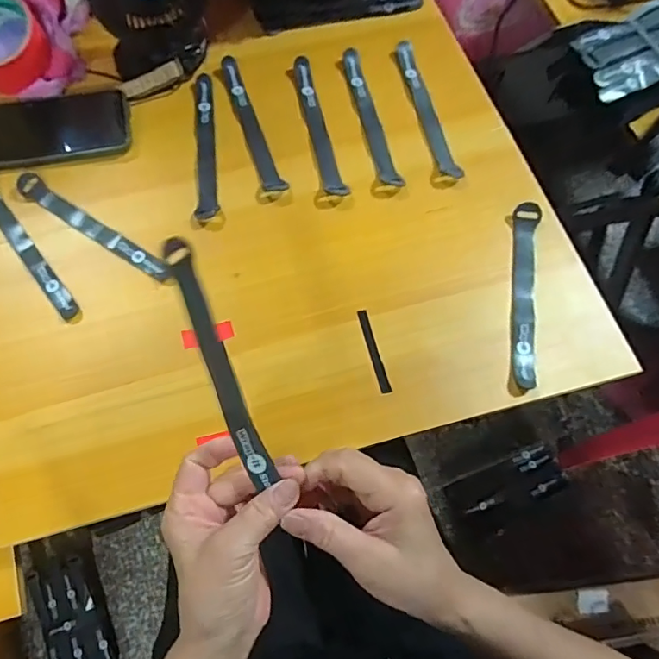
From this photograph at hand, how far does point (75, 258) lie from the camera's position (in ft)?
1.61

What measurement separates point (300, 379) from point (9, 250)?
32.6 cm

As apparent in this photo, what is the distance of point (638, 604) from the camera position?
831 mm

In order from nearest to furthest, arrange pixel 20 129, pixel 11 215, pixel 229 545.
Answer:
pixel 229 545
pixel 11 215
pixel 20 129

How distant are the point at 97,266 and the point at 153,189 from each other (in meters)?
0.11

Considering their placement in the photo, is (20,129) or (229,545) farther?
(20,129)

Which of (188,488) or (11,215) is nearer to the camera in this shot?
(188,488)

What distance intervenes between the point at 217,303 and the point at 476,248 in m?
0.27

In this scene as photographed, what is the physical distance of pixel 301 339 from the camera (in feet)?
1.69

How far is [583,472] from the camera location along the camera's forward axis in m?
1.07

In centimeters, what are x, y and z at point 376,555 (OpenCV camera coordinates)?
(2.6, 13.5, 29.9)

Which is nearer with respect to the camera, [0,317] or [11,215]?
[0,317]

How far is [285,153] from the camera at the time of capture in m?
0.58

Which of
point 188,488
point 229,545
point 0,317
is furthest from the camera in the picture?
point 0,317

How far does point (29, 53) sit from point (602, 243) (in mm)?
1213

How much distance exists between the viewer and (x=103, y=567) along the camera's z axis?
857mm

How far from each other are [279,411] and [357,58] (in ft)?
1.40

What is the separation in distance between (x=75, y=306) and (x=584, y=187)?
1.21 metres

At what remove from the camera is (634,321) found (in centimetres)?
126.1

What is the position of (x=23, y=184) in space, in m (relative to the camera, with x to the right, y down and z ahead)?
(-0.325, -0.154, 0.515)

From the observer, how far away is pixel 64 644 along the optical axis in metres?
0.76

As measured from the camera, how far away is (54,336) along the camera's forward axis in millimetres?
454

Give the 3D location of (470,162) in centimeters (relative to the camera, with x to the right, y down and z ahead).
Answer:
(14.2, -17.3, 60.3)
